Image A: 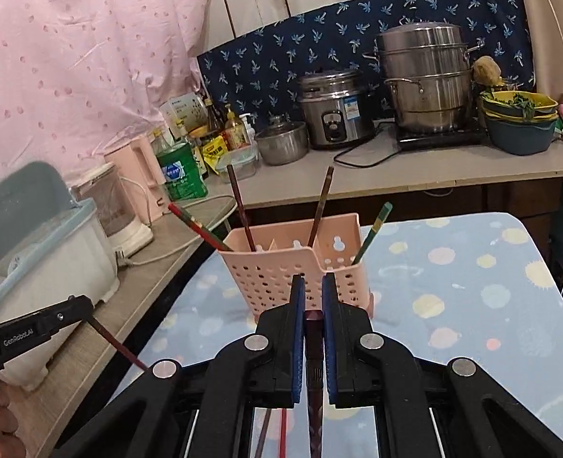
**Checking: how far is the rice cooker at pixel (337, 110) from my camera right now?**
About 0.880 metres from the camera.

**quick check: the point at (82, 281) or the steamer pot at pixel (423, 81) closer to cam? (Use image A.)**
The point at (82, 281) is closest.

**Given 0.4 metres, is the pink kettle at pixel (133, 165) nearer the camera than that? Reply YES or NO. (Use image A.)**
NO.

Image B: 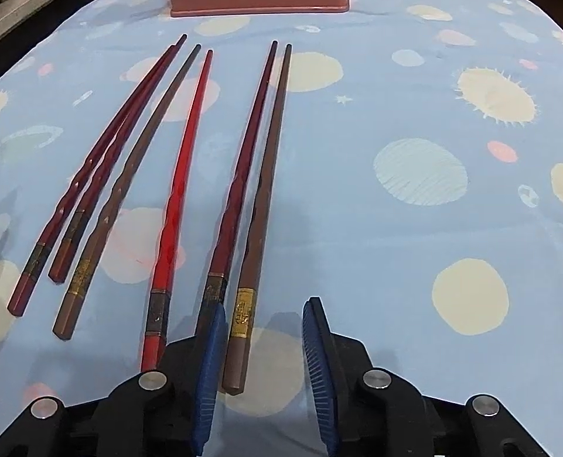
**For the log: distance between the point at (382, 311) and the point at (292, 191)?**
Somewhere around 0.069 metres.

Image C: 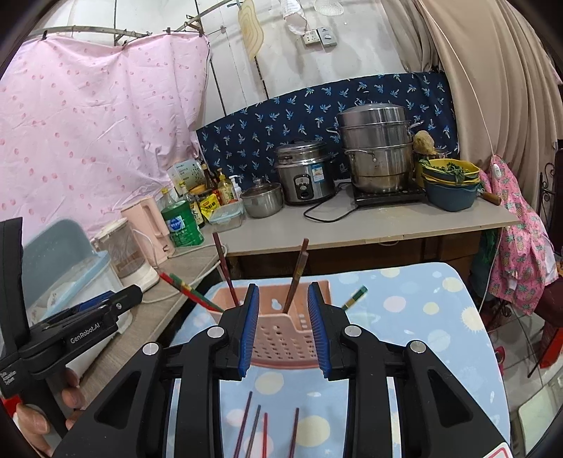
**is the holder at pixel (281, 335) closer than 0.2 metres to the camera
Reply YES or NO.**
NO.

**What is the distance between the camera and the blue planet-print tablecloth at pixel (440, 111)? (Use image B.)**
Around 0.200 metres.

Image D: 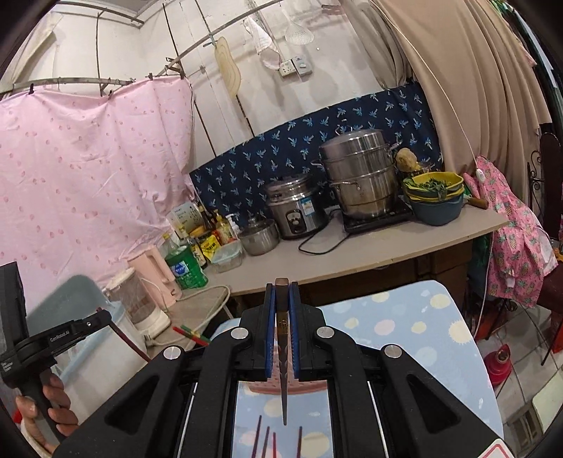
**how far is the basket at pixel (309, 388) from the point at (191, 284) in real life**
It's about 0.668 metres.

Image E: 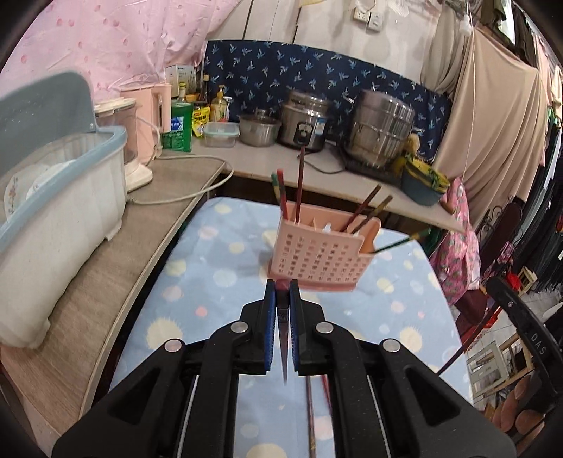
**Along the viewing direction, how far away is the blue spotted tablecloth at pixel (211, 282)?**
Approximately 0.379 metres.

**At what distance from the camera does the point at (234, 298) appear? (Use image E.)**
It's roughly 0.363 metres from the lens.

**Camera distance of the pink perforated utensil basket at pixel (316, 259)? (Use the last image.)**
About 0.363 metres.

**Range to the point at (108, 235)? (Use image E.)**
That's 0.305 metres.

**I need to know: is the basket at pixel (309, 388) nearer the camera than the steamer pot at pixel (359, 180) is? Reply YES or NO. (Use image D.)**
YES.

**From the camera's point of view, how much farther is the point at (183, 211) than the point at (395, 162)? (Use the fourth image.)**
That's about 0.375 metres.

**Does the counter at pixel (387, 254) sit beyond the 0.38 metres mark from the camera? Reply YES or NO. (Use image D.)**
YES.

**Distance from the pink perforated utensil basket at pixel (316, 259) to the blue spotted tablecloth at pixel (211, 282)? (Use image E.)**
Close to 0.197 metres.

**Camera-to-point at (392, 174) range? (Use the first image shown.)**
About 0.694 metres.

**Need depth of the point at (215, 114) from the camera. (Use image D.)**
Depth: 1.164 metres.

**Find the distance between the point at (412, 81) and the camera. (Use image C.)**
I'd estimate 0.727 metres.

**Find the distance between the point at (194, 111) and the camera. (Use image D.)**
Depth: 1.172 metres.

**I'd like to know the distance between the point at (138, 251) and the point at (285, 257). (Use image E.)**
I'd say 0.260 metres.

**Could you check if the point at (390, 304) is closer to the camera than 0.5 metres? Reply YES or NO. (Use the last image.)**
YES.

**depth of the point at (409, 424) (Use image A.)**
0.047 metres or so.

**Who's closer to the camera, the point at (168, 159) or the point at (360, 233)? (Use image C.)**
The point at (360, 233), by the look of it.

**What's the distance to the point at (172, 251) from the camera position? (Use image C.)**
Depth: 0.760 metres.

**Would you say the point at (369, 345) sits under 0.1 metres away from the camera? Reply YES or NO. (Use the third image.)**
YES.

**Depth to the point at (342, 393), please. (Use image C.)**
Roughly 0.262 metres.

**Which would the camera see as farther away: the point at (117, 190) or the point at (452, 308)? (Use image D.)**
Looks like the point at (117, 190).

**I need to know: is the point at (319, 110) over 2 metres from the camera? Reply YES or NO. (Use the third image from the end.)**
NO.

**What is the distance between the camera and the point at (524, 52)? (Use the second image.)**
It's 0.252 metres away.

